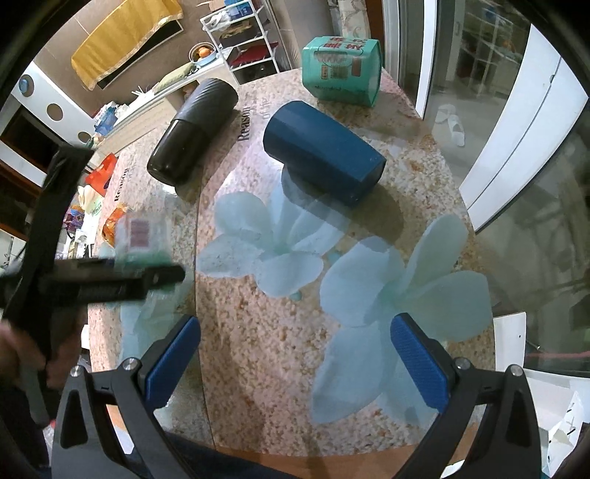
<question>Quick check: how far is the spot at [343, 182] from the spot at [412, 97]? (in m) A rough figure will do. Leave out the unit.</question>
<answer>1.55</answer>
<question>Give the depth of the spot at [149, 165] relative to the camera. (in m) A rough figure will do. Leave out the unit.</question>
<answer>0.26</answer>
<question>Please compute the straight-line distance between the spot at [336, 192] and the spot at [149, 165]. (in m) A rough figure will do. Leave out the unit.</question>
<answer>0.26</answer>
<question>What is the true 3D distance from the spot at [418, 267] to the spot at [292, 111]? (in m) A rough figure will do. Leave out the unit.</question>
<answer>0.20</answer>
<question>The spot at [412, 97] is how far from the camera? (in m) A rough figure will do. Leave out the unit.</question>
<answer>1.13</answer>
<question>Range to the spot at [336, 192]? (in m) A rough figure will do. Leave out the unit.</question>
<answer>0.21</answer>
